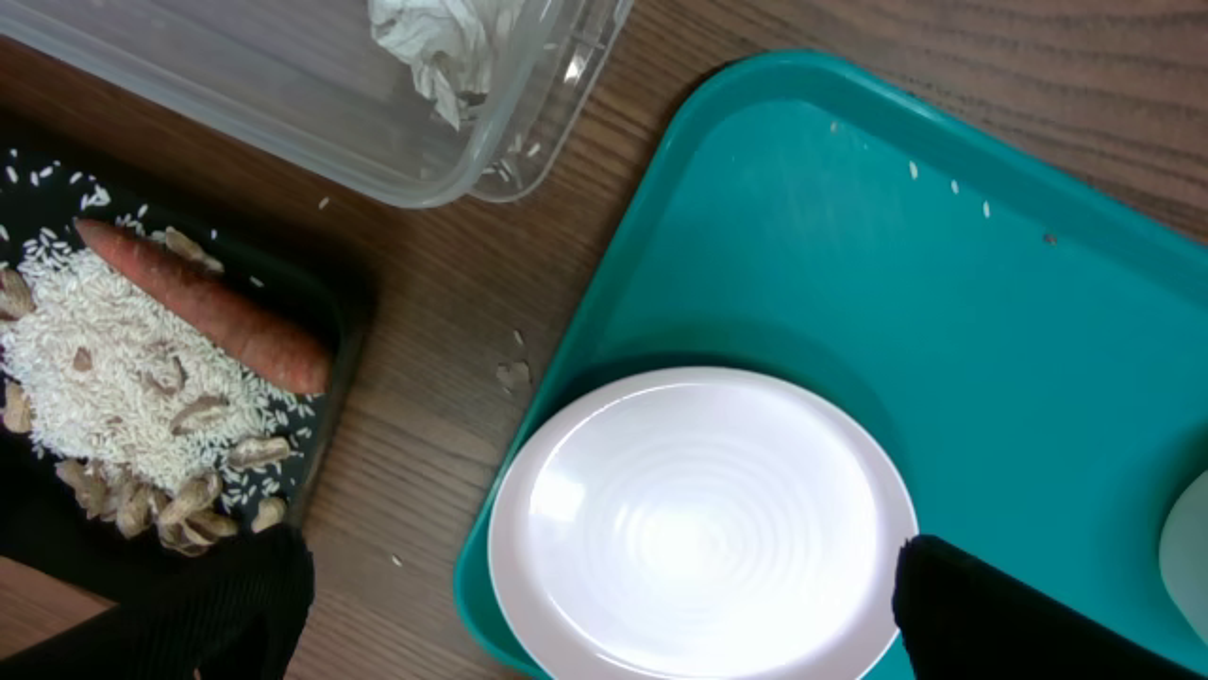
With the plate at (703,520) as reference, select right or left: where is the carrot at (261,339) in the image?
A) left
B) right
A
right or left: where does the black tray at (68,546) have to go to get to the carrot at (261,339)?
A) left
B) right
B
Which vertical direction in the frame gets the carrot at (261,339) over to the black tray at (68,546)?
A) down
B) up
A
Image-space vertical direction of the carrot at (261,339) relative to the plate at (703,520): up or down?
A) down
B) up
B
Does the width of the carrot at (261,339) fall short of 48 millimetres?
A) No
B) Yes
B
